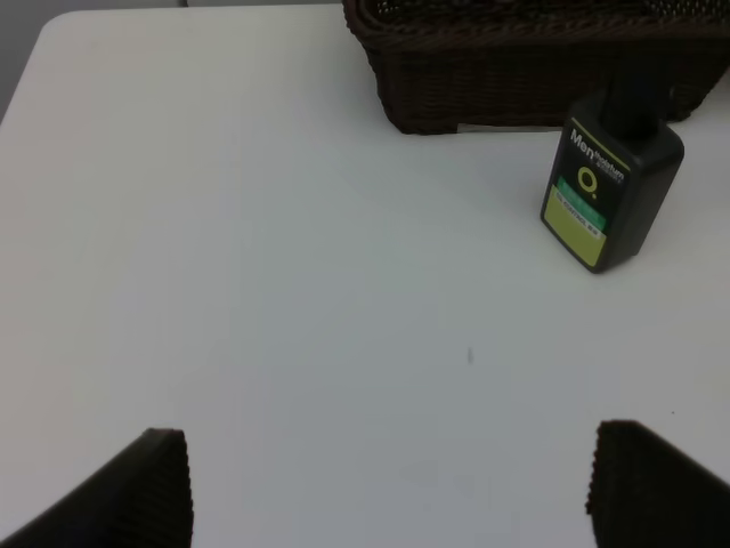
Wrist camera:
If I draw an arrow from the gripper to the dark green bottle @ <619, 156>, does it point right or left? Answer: Right.
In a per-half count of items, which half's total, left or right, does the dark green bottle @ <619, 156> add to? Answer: Right.
